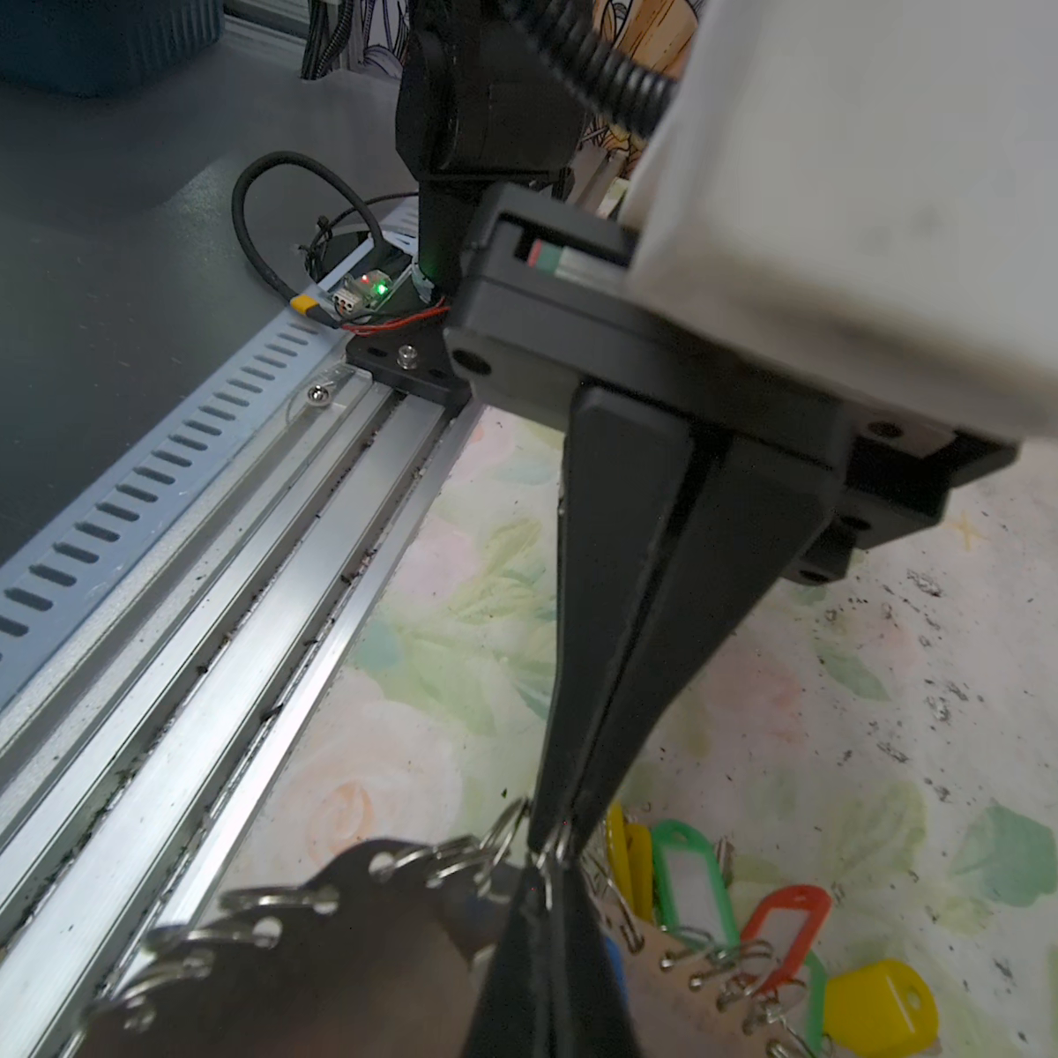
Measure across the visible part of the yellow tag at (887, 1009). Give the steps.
Physical span ~ 3.5 cm
Edges: (824, 1009), (936, 1009)
Span in pixels = 936 - 824 = 112 px
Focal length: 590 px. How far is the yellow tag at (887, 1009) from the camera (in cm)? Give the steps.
Depth = focal length * physical span / span in pixels = 590 * 3.5 / 112 = 18.4 cm
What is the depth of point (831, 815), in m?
0.221
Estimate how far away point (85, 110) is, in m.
0.433
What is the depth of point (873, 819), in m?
0.224
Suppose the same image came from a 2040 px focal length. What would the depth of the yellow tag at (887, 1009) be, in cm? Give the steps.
Depth = focal length * physical span / span in pixels = 2040 * 3.5 / 112 = 63.8 cm
